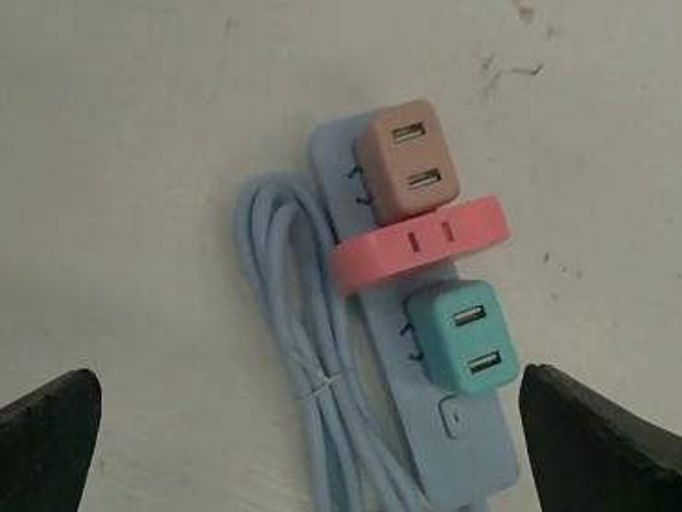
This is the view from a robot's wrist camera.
In mm, what is the displacement from the camera's optical center to the light blue socket strip? Use the axes x right, y down, z forward.
Answer:
52, 89, 308
quick one: x, y, z of the teal USB plug from the camera in mm? axes x right, y down, z forward.
Answer:
41, 30, 263
